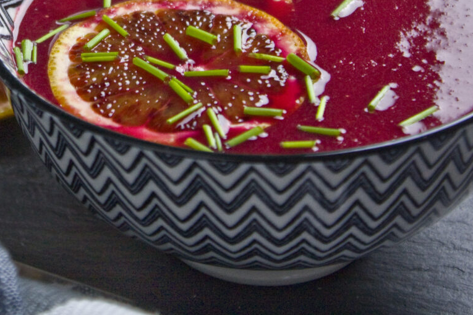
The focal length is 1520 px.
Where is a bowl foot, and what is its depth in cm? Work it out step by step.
Position in the image: (266, 275)
Opposite edges: (184, 260), (344, 265)
Size in the image = sqrt((344 - 184)^2 + (265 - 260)^2) = 160 px
Physical size: about 3.9 cm
Depth = focal length * physical size / size in the image = 1520 * 3.9 / 160 = 37.0 cm
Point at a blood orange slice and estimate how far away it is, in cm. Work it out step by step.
Position in the image: (178, 68)
Opposite edges: (47, 68), (313, 68)
Size in the image = 313 - 47 = 266 px
Physical size: about 6.3 cm
Depth = focal length * physical size / size in the image = 1520 * 6.3 / 266 = 36.0 cm
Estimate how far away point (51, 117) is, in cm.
34.2
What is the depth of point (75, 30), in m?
0.379
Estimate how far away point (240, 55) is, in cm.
36.3
